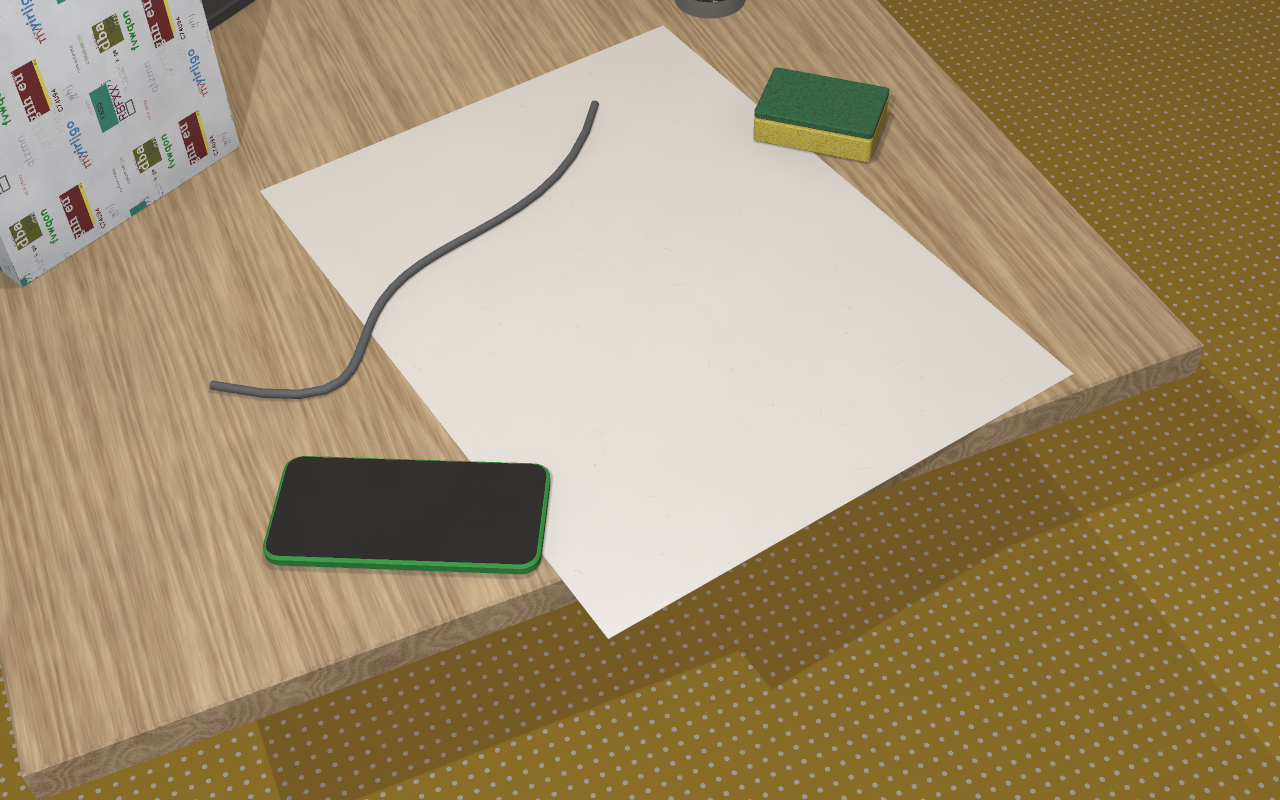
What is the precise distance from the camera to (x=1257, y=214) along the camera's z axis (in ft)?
6.77

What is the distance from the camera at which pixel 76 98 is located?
1.01 m

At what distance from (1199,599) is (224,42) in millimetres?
1124

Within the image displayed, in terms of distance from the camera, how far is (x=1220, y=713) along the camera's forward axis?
157.0 centimetres

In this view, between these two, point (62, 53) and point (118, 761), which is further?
point (62, 53)

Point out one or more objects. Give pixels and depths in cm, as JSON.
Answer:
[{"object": "phone", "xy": [409, 515], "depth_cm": 90.4}]

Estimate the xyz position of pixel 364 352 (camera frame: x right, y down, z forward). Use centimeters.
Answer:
(-17.5, -3.0, 100.0)

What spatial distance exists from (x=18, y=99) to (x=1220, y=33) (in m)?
1.87

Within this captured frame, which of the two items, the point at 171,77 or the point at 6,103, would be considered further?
the point at 171,77

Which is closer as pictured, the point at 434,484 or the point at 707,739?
the point at 434,484

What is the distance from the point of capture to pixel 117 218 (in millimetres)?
1086

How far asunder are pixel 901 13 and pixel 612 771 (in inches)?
52.56

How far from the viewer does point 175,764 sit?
1.56m

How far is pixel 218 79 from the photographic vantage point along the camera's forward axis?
1.10 metres

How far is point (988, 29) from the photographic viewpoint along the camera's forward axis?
7.707 feet

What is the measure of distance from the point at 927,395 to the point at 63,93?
1.894ft

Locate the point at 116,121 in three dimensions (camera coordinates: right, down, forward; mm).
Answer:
(-347, -185, 1045)

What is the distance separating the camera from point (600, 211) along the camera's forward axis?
108.8 cm
